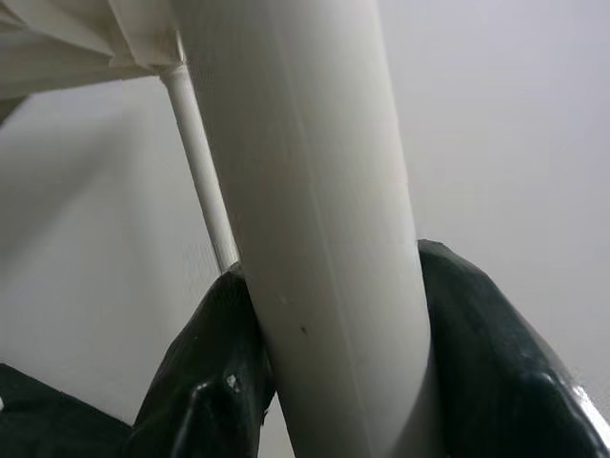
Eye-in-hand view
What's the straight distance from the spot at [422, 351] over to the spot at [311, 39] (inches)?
2.1 inches.
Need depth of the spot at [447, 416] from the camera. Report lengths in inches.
2.6 inches.
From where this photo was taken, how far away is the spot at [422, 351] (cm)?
6.5 centimetres.
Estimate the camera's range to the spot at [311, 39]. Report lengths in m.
0.056 metres.
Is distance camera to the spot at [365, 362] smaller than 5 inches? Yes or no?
Yes.
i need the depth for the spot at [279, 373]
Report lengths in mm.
69 millimetres.
